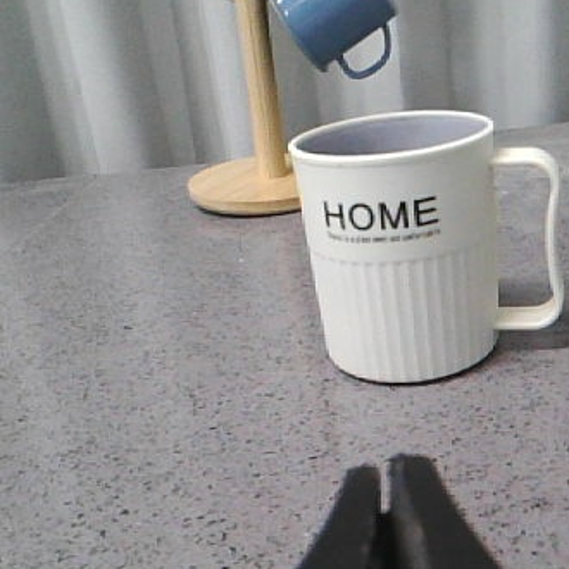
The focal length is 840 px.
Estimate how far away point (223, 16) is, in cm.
68.1
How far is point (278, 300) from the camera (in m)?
0.425
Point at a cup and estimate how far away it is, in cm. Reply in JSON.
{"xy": [395, 187], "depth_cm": 28.5}
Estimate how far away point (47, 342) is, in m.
0.407
